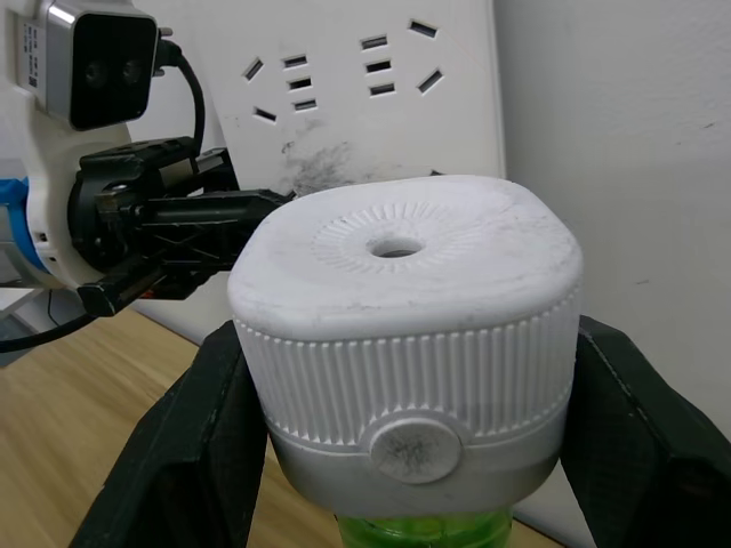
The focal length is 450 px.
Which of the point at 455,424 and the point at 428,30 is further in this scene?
the point at 428,30

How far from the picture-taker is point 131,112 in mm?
177

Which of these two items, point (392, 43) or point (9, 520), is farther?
point (9, 520)

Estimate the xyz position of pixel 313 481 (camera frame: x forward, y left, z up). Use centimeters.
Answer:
(7.3, 0.9, -3.3)

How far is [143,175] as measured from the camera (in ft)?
0.55

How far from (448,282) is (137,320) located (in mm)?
635

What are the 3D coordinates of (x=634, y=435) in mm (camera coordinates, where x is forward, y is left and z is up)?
(62, -38, -22)

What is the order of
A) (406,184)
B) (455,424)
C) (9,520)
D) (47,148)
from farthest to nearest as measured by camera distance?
(9,520)
(47,148)
(406,184)
(455,424)

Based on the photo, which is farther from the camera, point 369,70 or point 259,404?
point 369,70

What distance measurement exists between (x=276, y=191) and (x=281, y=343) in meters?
0.12

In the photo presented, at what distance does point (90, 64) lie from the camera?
0.15 meters

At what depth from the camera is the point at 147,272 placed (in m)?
0.17

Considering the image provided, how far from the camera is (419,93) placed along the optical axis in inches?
5.15

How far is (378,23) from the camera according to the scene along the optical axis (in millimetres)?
124

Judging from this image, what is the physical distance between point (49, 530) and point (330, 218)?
46.2cm

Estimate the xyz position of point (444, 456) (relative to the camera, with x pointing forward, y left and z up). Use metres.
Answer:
(0.066, -0.011, -0.026)

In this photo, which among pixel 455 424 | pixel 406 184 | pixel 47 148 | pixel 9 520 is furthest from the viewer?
pixel 9 520

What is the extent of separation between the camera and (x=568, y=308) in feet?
0.21

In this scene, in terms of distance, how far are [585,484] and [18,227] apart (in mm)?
216

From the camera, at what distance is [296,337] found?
0.199ft

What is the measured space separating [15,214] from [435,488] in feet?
0.67

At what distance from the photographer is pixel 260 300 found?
0.06 meters

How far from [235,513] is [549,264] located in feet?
0.20
